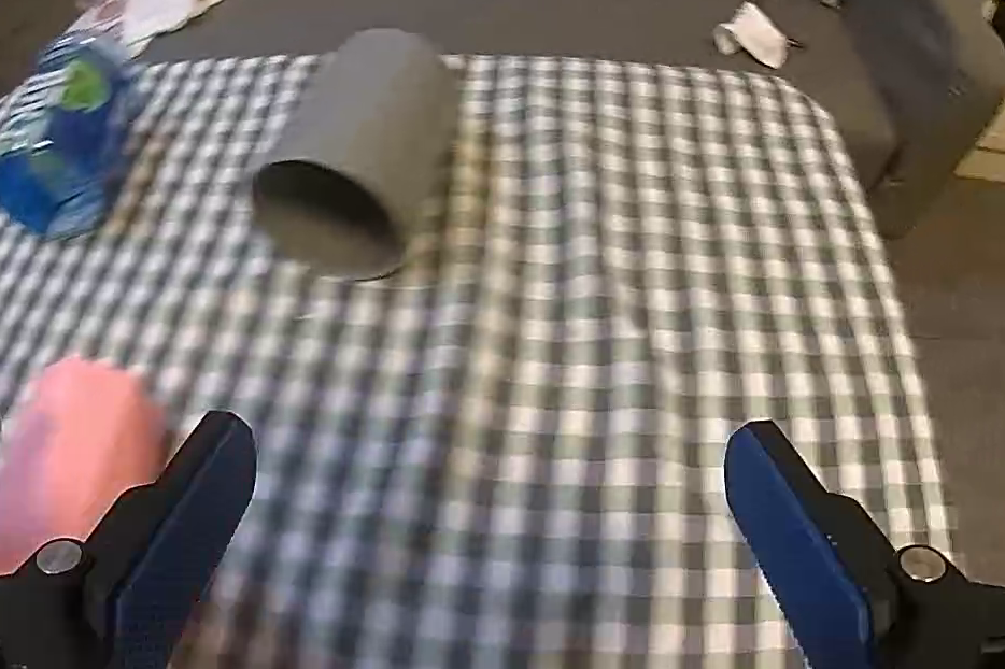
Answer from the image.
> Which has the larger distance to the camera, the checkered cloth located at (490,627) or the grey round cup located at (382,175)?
Looks like the grey round cup.
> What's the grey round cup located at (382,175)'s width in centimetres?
Just about 6.6 cm.
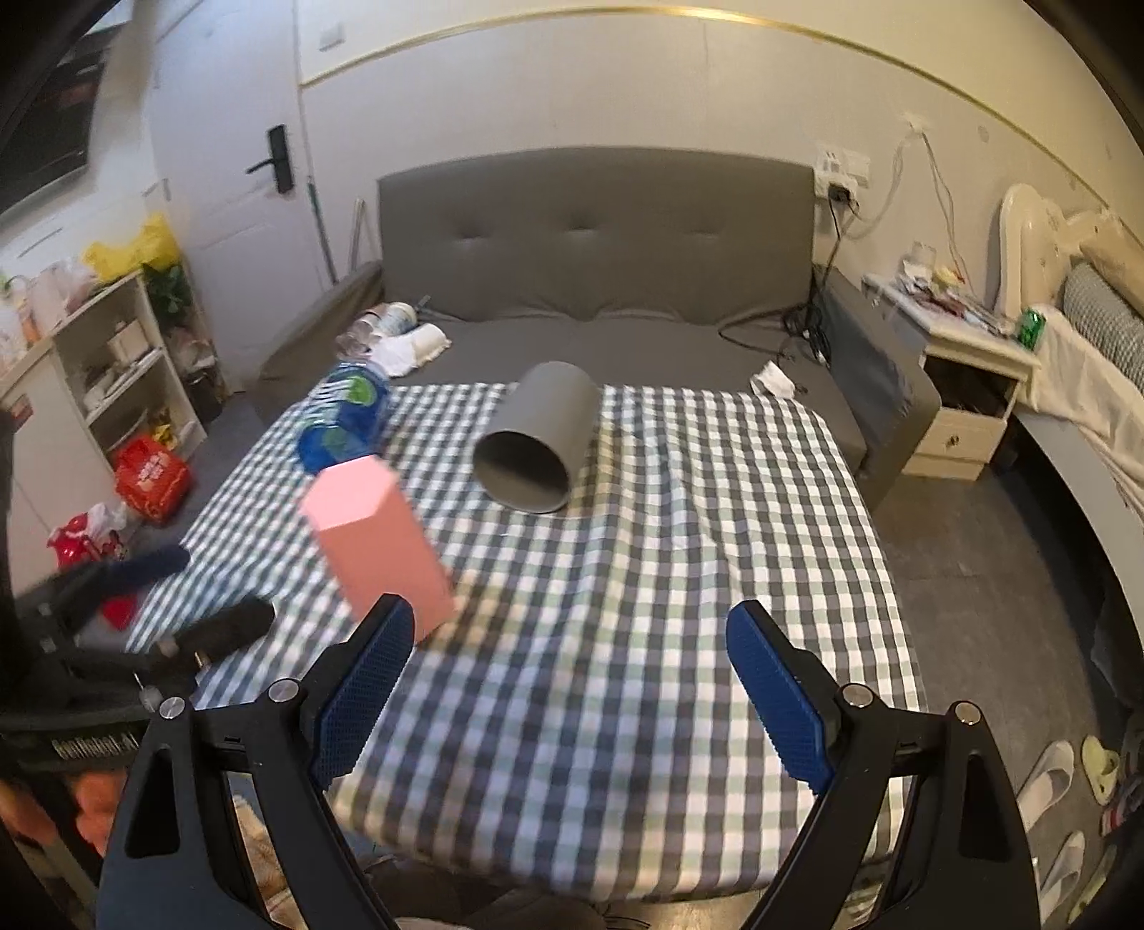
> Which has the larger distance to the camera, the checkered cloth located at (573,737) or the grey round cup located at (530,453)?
Looks like the grey round cup.
